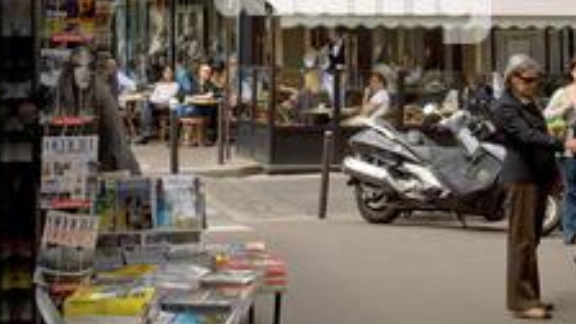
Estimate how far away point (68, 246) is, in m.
5.852
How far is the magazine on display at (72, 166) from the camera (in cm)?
602.0
